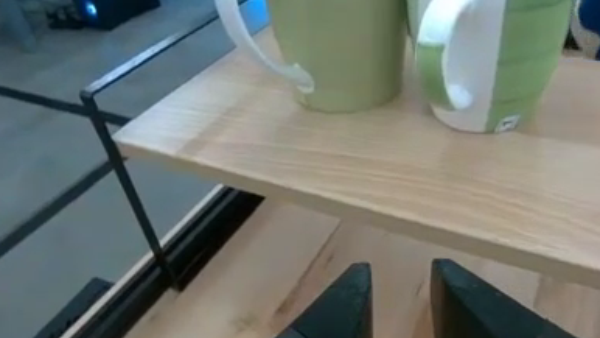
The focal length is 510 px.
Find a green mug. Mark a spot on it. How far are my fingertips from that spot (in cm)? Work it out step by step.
Where the fingertips would meet: at (398, 284), depth ≈ 11.0 cm
Green mug: at (502, 11), depth ≈ 22.7 cm
Ahead = object depth - fingertip depth = 22.7 - 11.0 = 11.7 cm
Right of the fingertips ≈ 5.8 cm
Down from the fingertips ≈ -10.2 cm
Distance = √(ahead² + right² + down²) = √(11.7² + 5.8² + (-10.2)²) = 16.6 cm
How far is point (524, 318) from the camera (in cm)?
7.7
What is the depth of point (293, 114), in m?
0.318
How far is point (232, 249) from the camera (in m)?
0.431
